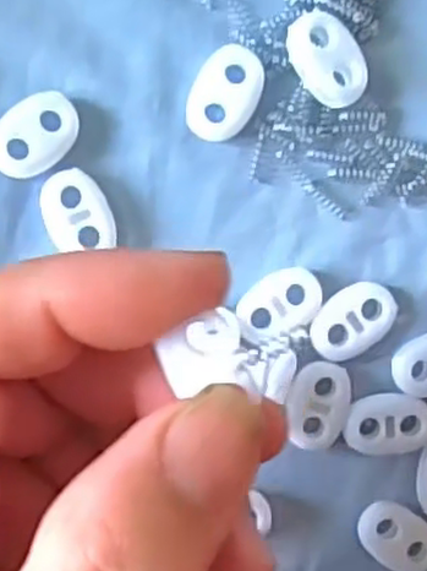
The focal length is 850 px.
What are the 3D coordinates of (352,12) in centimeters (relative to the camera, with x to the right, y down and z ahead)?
(3.2, -6.3, 20.5)

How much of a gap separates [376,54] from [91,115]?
0.069 meters

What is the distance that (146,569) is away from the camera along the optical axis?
109mm

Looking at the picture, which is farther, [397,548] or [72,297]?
[397,548]

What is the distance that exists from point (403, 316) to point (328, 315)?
20mm

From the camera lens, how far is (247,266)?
0.698ft

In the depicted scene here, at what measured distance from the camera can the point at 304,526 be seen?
0.212 m

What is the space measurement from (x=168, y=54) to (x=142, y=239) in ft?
0.144

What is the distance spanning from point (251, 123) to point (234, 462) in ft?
0.353

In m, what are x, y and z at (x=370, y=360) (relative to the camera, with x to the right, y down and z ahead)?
(0.039, 0.019, 0.213)

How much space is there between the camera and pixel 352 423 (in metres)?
0.210

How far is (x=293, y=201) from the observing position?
0.212 m

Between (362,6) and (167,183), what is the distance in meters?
0.061

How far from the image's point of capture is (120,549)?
110 millimetres

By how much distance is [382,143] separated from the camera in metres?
0.210

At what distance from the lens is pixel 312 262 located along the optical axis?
0.211 m

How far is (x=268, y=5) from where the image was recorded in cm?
20.8

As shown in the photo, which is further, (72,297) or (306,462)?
(306,462)

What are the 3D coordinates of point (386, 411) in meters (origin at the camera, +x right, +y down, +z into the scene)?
(0.043, 0.031, 0.210)

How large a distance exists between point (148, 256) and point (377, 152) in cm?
10.8
